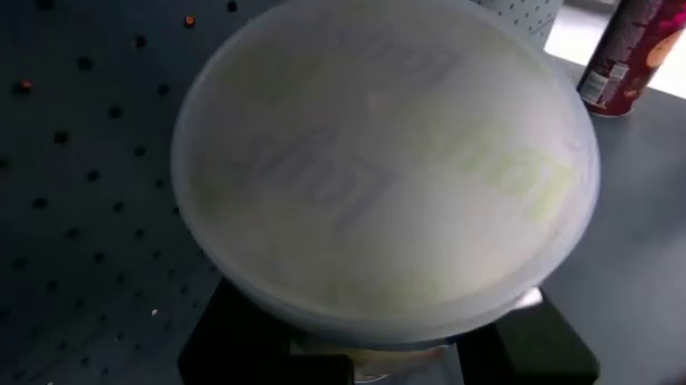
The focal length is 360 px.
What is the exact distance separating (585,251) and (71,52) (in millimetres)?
384

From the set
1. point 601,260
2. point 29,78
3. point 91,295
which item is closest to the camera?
point 29,78

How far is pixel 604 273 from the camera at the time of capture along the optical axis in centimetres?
29.4

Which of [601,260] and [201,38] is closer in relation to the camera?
[201,38]

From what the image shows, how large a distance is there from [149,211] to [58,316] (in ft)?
0.283

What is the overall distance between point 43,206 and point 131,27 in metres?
0.106

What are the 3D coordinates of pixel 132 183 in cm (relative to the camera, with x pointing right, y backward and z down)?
(-12.7, -21.6, -0.5)

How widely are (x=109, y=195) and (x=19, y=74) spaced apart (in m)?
0.075

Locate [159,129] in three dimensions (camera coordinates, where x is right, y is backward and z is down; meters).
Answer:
(-0.107, -0.210, -0.037)

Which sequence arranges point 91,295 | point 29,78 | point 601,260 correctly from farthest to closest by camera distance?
point 601,260 > point 91,295 > point 29,78

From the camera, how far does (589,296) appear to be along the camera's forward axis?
28.1cm

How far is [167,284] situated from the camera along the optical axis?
0.879 ft

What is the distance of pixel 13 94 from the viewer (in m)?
0.161

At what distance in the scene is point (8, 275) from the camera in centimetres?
19.3

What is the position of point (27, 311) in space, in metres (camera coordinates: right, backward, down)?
(-0.186, -0.208, 0.070)

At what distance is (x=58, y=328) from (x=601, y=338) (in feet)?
1.221

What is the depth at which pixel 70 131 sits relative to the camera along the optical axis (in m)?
0.182

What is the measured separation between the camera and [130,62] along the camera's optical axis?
0.186 metres

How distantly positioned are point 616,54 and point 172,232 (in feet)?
1.492

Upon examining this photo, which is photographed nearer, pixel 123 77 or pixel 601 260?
pixel 123 77

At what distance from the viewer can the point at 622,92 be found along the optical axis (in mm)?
393

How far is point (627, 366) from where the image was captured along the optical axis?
24.3 cm

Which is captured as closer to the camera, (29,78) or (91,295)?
(29,78)
